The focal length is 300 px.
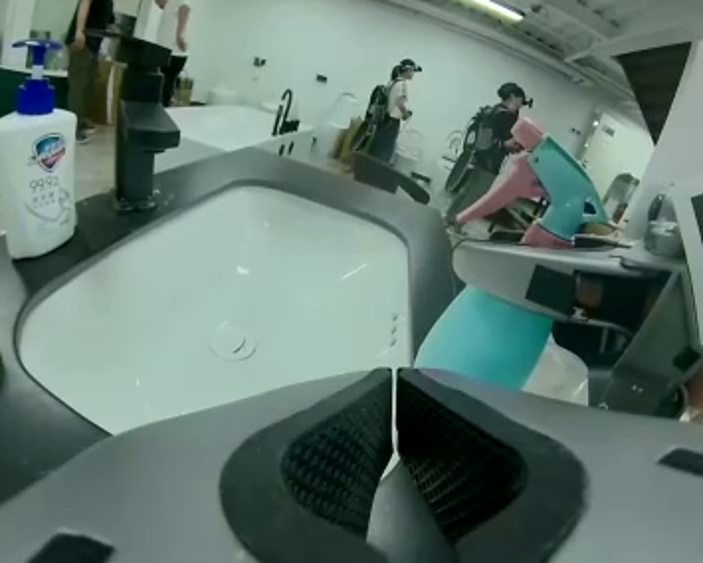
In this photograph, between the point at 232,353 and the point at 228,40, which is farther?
the point at 228,40

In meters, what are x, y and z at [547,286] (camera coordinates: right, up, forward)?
(0.091, -0.005, 0.124)

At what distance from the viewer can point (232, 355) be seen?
0.743 feet

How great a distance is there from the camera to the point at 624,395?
107 mm

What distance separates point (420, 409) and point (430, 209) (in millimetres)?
615

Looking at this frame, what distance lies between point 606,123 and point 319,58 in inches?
178.10

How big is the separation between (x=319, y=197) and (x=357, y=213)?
0.245ft

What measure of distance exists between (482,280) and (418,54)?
15.147 ft

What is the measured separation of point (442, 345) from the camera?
200mm

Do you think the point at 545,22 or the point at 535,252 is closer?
the point at 535,252

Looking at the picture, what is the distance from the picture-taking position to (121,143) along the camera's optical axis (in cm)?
25.5

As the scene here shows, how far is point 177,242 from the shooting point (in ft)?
1.004

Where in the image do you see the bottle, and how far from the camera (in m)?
[490,332], 0.176 m

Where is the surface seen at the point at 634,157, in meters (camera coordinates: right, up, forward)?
(4.428, 1.768, 3.180)

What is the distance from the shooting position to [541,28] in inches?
98.16

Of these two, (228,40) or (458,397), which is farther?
(228,40)

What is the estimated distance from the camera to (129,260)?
0.259 metres

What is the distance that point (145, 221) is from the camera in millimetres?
298
